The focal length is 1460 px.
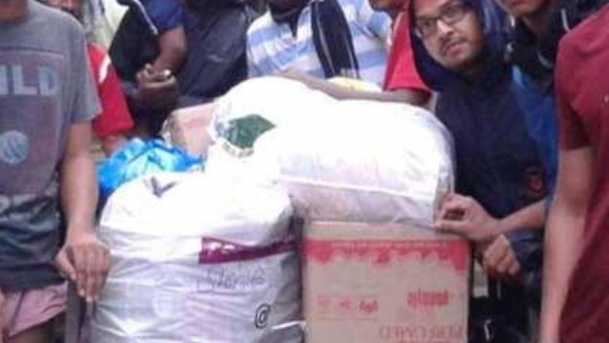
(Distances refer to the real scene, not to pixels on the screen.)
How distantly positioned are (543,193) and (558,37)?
0.69 m

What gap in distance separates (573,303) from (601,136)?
0.39 m

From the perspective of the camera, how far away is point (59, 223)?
15.1ft

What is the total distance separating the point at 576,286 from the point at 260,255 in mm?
1384

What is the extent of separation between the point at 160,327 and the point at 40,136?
0.68 meters

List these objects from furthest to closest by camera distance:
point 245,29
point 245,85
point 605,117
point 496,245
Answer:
point 245,29 > point 245,85 > point 496,245 > point 605,117

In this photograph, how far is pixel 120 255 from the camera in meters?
4.26

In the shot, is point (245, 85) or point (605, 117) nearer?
point (605, 117)

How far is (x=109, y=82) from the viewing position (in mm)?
5102

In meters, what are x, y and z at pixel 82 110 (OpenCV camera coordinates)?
(-0.67, -0.18, 4.43)

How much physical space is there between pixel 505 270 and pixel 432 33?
0.71 meters

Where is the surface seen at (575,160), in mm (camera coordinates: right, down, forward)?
(585, -23, 3165)

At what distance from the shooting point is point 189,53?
20.2ft

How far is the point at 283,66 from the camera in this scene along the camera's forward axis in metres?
5.76

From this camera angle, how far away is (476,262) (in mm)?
4646

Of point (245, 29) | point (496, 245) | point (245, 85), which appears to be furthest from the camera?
point (245, 29)

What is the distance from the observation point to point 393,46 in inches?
199

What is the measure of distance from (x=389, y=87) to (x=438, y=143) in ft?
2.53

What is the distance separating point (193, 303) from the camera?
427 cm

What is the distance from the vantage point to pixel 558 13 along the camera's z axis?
11.8 feet

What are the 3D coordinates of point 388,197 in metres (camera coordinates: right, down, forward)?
(0.24, 0.08, 4.22)

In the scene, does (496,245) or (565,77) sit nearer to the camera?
(565,77)

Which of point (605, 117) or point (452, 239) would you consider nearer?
point (605, 117)
